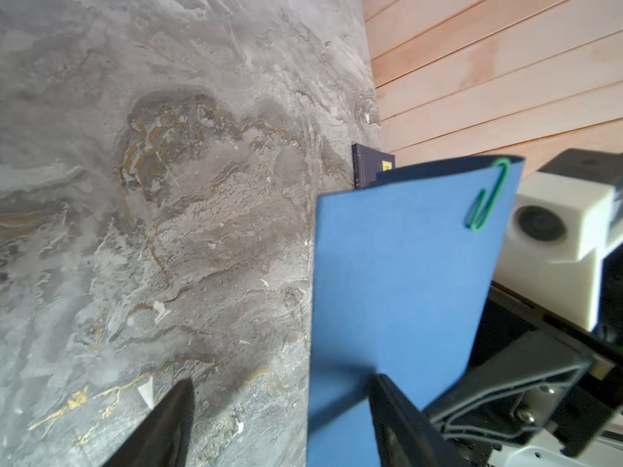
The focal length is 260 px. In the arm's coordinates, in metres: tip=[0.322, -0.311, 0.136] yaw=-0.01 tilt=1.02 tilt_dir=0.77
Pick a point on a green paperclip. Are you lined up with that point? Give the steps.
Green paperclip: at (483, 211)
Going straight down, the gripper lands at: (283, 387)
Error right in the picture ≈ 0.028 m
Error up in the picture ≈ 0.056 m
Picture right, in the arm's axes = (cos(yaw), sin(yaw)) = (cos(-0.01), sin(-0.01)) = (1.000, -0.010)
Picture up, in the arm's axes = (-sin(yaw), cos(yaw)) = (0.010, 1.000)
Move = error right × picture right + error up × picture up = 0.028 × (1.000, -0.010) + 0.056 × (0.010, 1.000) = (0.029, 0.056) m
Target = tip + move = (0.322, -0.311) + (0.029, 0.056) = (0.351, -0.255) m
Distance to move = √(0.029² + 0.056²) = 0.063 m
Lined up (within 0.02 m)? 0.063 ≥ 0.02, so no
